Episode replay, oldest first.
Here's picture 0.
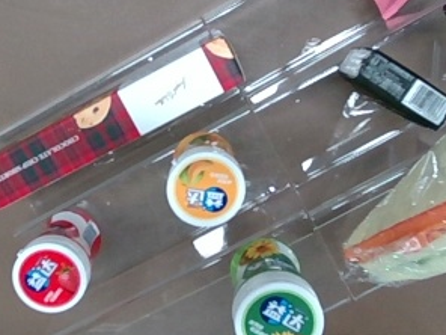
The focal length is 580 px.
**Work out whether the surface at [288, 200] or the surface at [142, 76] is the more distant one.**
The surface at [288, 200]

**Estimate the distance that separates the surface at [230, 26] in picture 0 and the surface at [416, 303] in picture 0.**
~34.0 centimetres

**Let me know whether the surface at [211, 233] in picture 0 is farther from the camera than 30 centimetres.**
Yes

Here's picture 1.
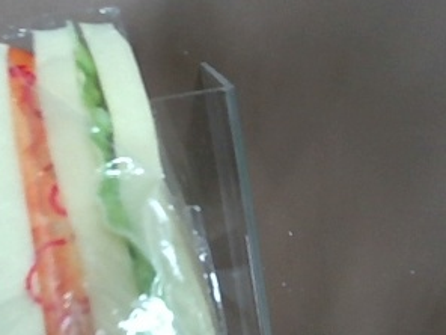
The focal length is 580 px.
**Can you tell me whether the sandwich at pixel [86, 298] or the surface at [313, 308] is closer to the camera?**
The sandwich at pixel [86, 298]

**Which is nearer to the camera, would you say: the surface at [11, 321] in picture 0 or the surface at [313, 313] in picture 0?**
The surface at [313, 313] in picture 0

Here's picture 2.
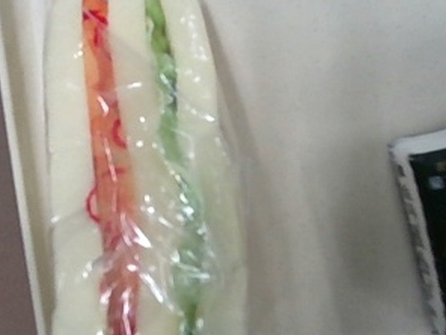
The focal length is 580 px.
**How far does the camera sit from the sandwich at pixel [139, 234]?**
~13.9 centimetres

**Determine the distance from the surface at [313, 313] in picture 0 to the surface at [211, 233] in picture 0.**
~23.6 centimetres

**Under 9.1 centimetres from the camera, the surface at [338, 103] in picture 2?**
No

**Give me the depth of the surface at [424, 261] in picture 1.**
~37.3 centimetres

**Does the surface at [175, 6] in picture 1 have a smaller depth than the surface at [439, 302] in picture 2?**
No

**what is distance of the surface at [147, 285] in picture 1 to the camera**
~13.8 centimetres

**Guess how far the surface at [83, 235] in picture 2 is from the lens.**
~14.0 centimetres

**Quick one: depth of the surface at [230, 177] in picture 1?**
~35.4 centimetres

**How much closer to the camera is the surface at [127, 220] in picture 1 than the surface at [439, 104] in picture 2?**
5.3 centimetres

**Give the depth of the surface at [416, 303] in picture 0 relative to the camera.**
~61.8 centimetres

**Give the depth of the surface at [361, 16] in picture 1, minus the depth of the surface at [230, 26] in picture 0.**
-21.0 centimetres

